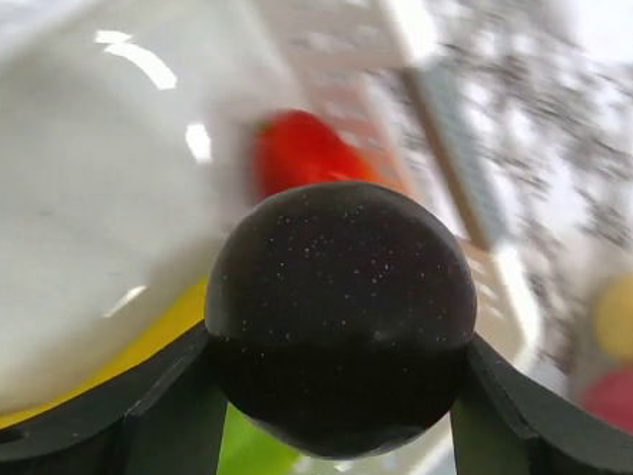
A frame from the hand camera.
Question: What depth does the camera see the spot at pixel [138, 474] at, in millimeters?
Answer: The camera is separated from the spot at pixel [138, 474] by 83 millimeters.

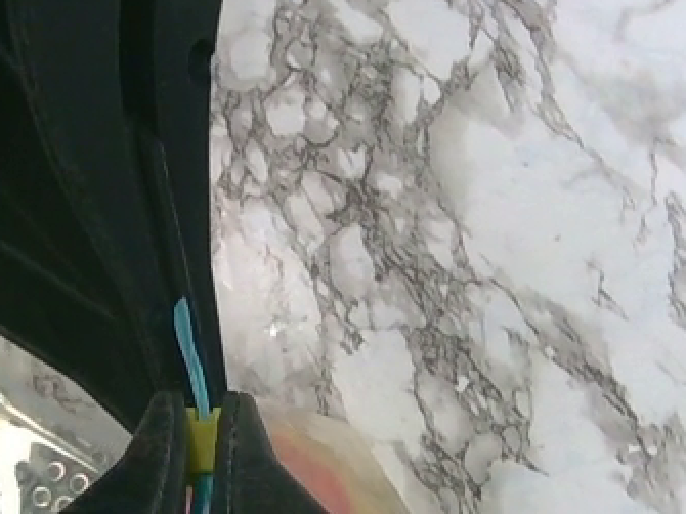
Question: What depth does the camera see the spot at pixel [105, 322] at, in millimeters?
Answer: The camera is separated from the spot at pixel [105, 322] by 154 millimeters.

